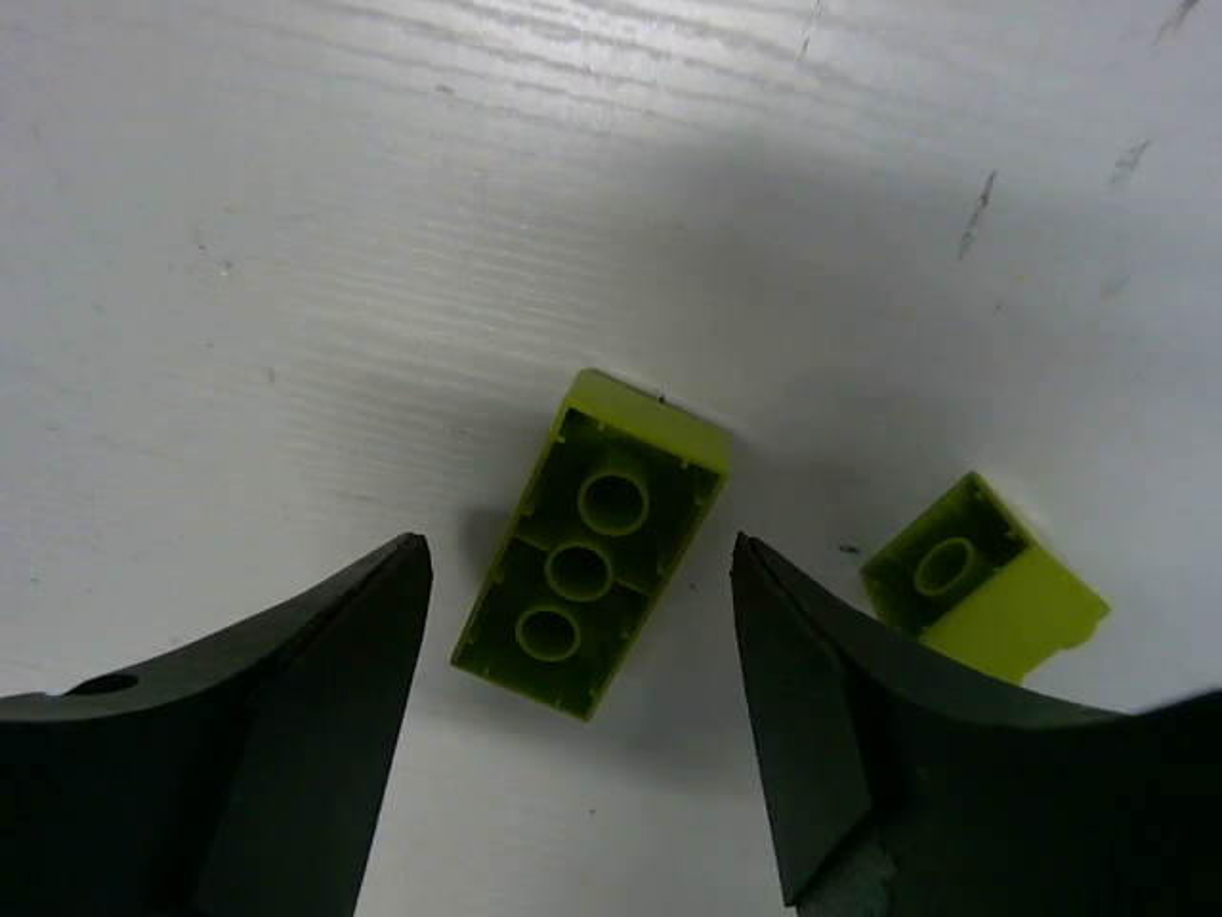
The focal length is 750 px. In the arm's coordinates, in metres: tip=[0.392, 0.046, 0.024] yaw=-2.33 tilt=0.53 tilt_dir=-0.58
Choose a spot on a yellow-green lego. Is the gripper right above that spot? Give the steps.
Yellow-green lego: pixel (631, 472)
Spot straight below the gripper: (579, 553)
Error right in the image ≈ 0.010 m
Error up in the image ≈ 0.022 m
Image right, in the arm's axes = (cos(yaw), sin(yaw)) = (cos(-2.33), sin(-2.33)) = (-0.688, -0.725)
Image up, in the arm's axes = (-sin(yaw), cos(yaw)) = (0.725, -0.688)
Move = error right × image right + error up × image up = 0.010 × (-0.688, -0.725) + 0.022 × (0.725, -0.688) = (0.009, -0.022) m
Goal = tip + move = (0.392, 0.046) + (0.009, -0.022) = (0.401, 0.024) m
Length of the move = √(0.009² + (-0.022)²) = 0.024 m
Lined up (within 0.02 m)? 0.024 ≥ 0.02, so no
